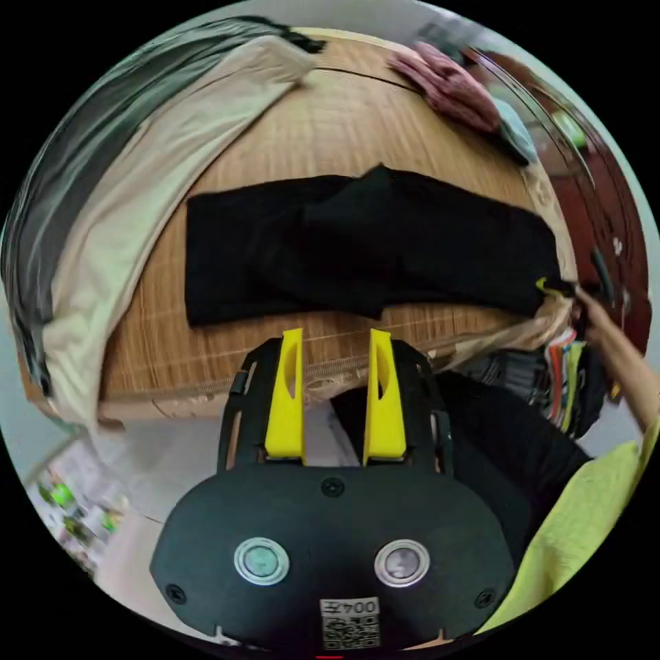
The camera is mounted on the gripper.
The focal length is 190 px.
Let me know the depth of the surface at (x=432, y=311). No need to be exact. Maybe 25 centimeters.
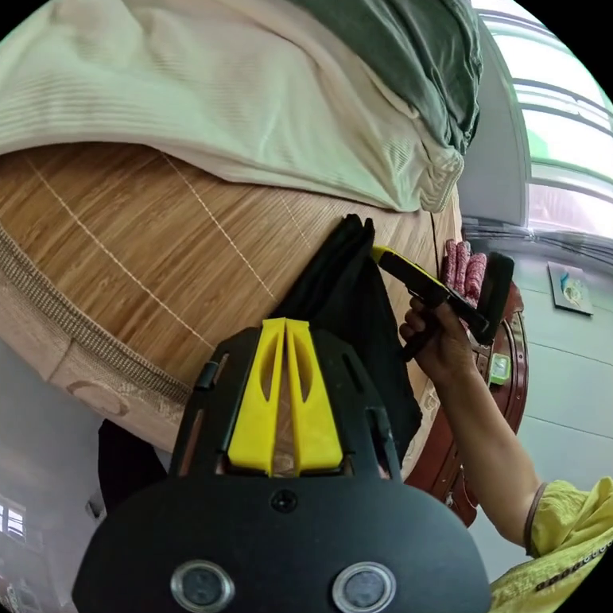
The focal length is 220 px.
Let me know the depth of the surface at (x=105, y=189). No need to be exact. Maybe 9 centimeters.
